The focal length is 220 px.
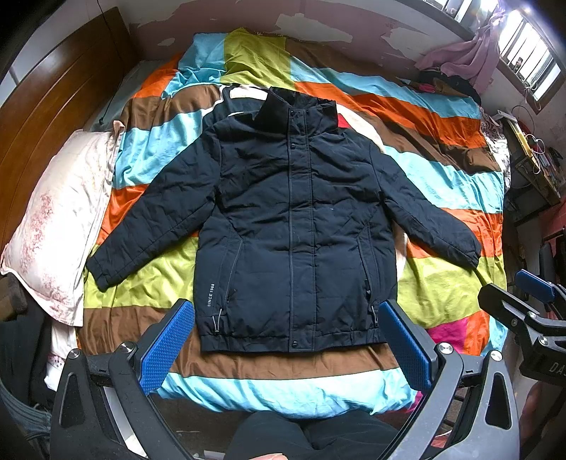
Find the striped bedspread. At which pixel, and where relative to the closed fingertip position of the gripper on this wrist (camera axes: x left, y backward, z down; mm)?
[284,385], offset (1, -302, 316)

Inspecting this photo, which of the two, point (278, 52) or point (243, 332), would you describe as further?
point (278, 52)

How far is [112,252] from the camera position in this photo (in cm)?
48.4

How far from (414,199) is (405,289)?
291 millimetres

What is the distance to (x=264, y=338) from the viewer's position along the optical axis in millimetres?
451

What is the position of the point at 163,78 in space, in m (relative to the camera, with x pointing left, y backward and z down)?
(0.478, -0.584, -0.630)

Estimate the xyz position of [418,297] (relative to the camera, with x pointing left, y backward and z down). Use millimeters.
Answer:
(-379, -517, 168)

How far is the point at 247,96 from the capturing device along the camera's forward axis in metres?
0.577

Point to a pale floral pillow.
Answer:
(61, 219)

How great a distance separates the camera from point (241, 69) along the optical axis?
651 mm

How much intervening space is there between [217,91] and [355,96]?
540 millimetres

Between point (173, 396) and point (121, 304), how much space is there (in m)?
0.282

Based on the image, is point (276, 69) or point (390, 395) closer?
point (390, 395)

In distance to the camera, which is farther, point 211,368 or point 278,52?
point 278,52

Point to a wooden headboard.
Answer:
(53, 116)

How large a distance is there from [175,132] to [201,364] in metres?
0.666

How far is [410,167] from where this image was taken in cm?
65.1

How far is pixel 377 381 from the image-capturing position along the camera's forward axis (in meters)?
0.443

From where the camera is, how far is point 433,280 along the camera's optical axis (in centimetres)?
52.4

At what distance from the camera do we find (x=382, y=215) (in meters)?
0.563

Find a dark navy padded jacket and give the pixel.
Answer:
(293, 226)
